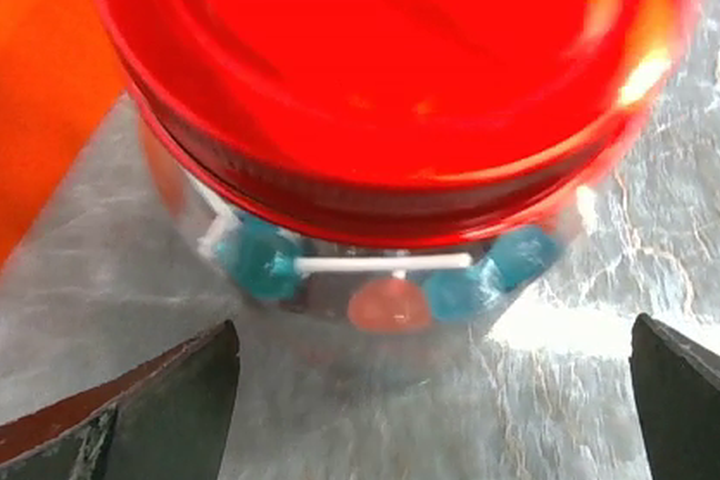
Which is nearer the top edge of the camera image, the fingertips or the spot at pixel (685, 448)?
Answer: The fingertips.
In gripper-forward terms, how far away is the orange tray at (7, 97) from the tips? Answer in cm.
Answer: About 4.4 cm.
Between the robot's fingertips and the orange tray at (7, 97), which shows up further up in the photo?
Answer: The orange tray at (7, 97).
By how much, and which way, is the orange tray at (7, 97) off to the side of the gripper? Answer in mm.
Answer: Left: 97 mm.
